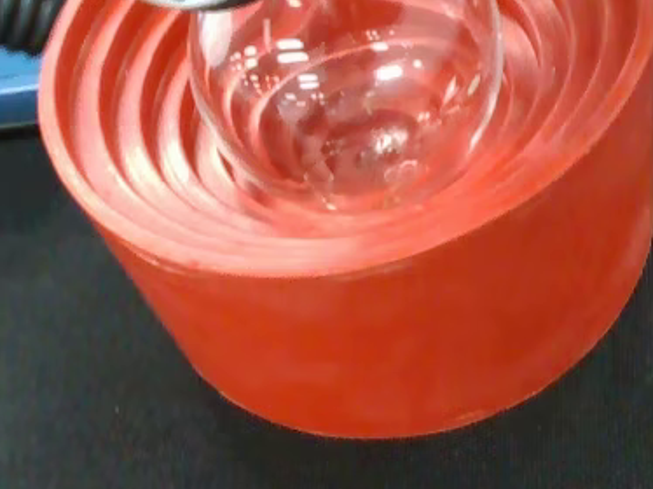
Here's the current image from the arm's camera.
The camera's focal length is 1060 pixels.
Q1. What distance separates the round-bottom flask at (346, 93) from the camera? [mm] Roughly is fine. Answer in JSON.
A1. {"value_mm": 158}

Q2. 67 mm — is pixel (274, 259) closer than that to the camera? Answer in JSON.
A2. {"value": false}

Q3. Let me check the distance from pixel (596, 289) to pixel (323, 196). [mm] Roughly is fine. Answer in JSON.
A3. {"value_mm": 43}

